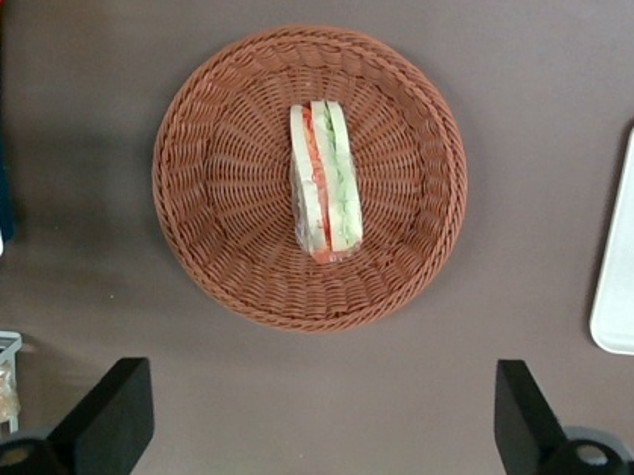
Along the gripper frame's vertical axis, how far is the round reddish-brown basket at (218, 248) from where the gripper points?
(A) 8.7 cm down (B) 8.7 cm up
A
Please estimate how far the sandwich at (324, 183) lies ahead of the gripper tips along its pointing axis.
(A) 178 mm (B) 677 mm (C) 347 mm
C
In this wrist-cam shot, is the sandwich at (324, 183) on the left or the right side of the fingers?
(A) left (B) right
A
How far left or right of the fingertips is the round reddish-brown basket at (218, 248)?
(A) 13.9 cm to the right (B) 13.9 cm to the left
B
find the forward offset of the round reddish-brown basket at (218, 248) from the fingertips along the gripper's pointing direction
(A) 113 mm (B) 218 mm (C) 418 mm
C
